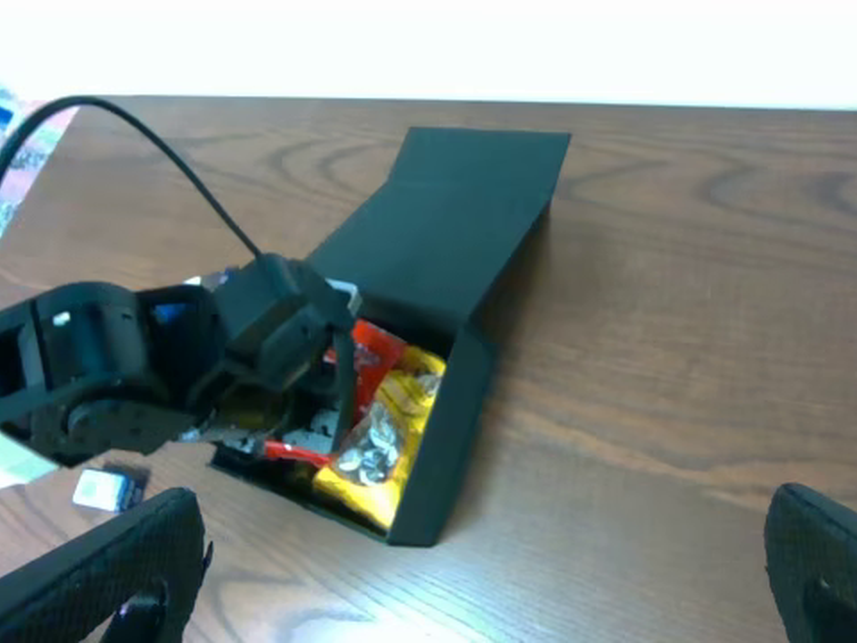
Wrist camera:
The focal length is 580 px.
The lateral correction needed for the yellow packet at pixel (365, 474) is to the left.
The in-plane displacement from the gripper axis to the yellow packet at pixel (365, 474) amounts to 9.1 centimeters to the left and 23.3 centimeters down.
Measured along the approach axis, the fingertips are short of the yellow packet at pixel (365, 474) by 29.6 centimeters.
